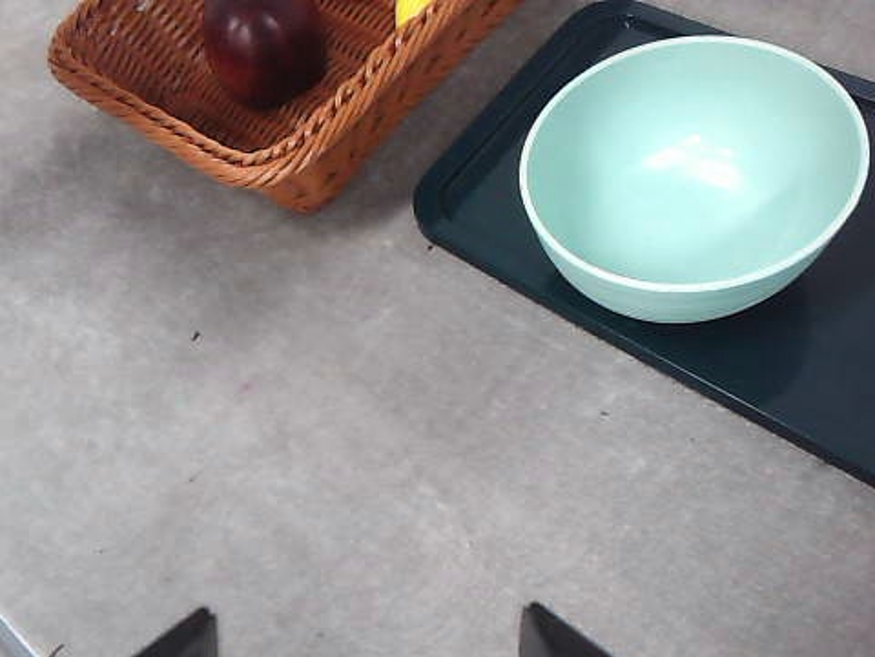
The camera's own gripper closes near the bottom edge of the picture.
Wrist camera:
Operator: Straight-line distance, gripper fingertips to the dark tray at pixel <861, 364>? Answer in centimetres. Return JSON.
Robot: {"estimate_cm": 27.0}
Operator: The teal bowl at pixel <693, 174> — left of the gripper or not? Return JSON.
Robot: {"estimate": false}
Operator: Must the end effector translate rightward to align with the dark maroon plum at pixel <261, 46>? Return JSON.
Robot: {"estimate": false}
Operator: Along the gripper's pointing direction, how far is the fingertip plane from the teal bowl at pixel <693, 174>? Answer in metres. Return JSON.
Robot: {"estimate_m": 0.273}
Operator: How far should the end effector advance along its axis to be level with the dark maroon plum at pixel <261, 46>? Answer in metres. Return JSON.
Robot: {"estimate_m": 0.342}
